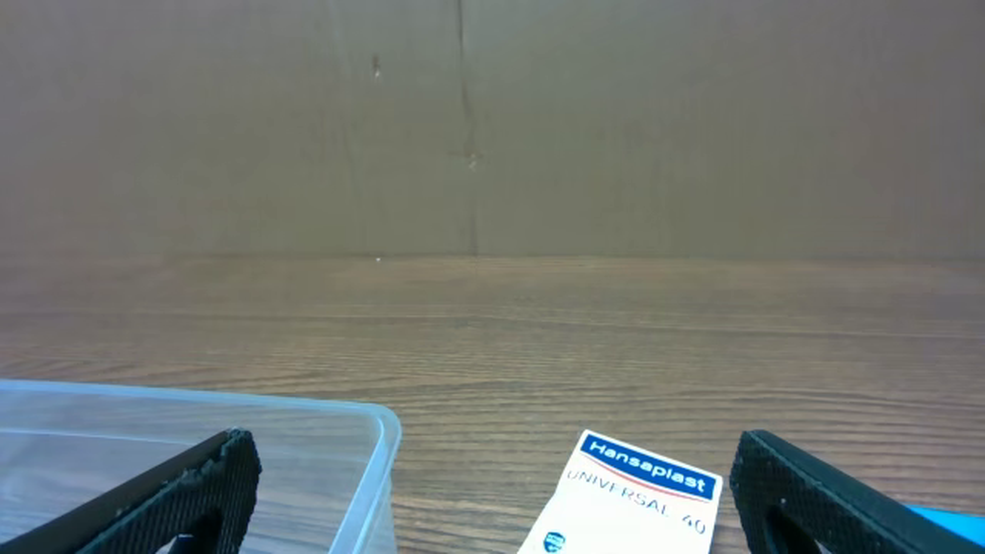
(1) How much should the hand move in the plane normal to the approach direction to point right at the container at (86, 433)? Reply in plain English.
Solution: To center the container at (86, 433) on the tool axis, the gripper moves 0.225 meters to the left and 0.124 meters down.
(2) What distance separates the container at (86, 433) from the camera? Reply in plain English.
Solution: The camera sees the container at a depth of 0.276 meters.
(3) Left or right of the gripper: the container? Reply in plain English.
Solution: Measured against the claw, the container lies left.
